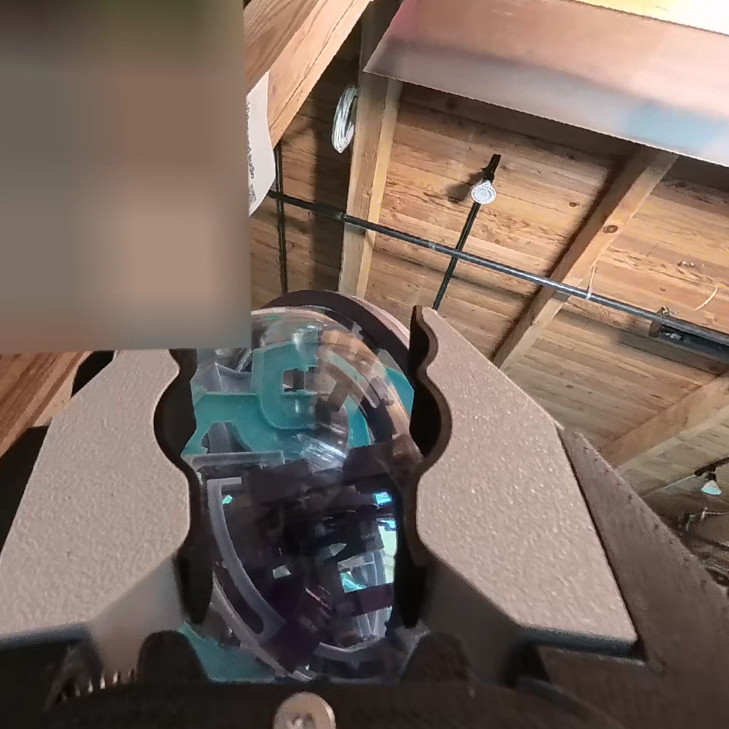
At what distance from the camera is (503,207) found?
3.167 meters

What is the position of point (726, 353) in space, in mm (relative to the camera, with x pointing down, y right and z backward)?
(-60, 1776, -2927)

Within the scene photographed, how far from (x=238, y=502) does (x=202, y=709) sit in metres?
0.092

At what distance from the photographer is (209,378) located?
149mm

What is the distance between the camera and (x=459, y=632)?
0.232 feet

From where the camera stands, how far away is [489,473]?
8.5 cm

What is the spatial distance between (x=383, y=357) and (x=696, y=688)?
0.112 metres

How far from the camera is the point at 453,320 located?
4225 millimetres

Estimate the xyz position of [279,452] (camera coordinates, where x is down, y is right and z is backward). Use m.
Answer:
(0.024, -0.025, -0.146)

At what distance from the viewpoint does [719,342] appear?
2908 mm

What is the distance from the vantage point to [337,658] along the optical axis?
0.132 m

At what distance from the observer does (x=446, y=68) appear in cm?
149.0

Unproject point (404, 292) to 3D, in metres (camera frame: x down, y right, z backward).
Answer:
(-0.557, 0.265, -4.158)

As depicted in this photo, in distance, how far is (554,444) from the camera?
3.64 inches
